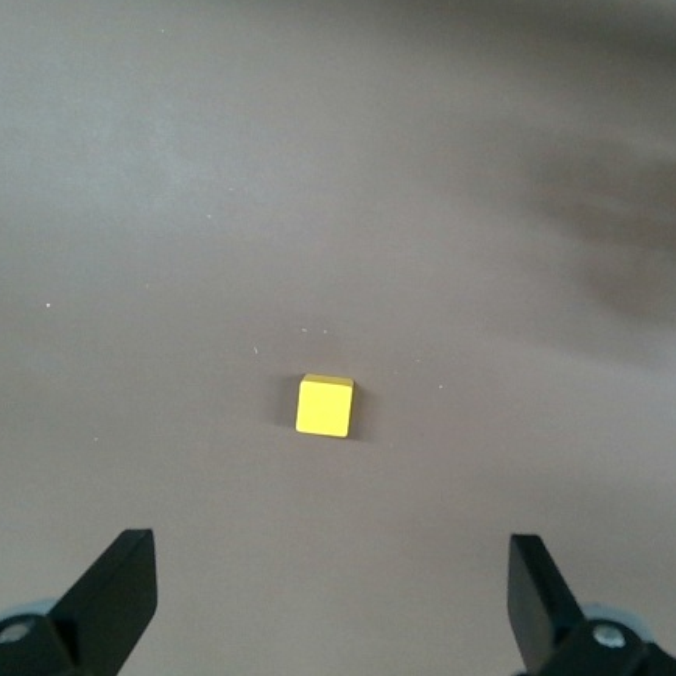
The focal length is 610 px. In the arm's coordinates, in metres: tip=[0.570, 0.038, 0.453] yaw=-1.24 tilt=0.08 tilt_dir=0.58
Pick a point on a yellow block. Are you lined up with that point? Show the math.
Yellow block: pixel (323, 397)
Going straight down, the gripper lands at: (372, 370)
Offset right in the image: about -0.046 m
Offset up in the image: about -0.020 m
Image right, in the arm's axes = (cos(yaw), sin(yaw)) = (cos(-1.24), sin(-1.24)) = (0.325, -0.946)
Image up, in the arm's axes = (-sin(yaw), cos(yaw)) = (0.946, 0.325)
Move = offset right * image right + offset up * image up = -0.046 * (0.325, -0.946) + (-0.020) * (0.946, 0.325) = (-0.034, 0.037) m
Goal = tip + move = (0.570, 0.038) + (-0.034, 0.037) = (0.536, 0.075) m
Length of the move = sqrt((-0.034)^2 + 0.037^2) = 0.050 m
Lined up (within 0.02 m)? 0.050 >= 0.02, so no
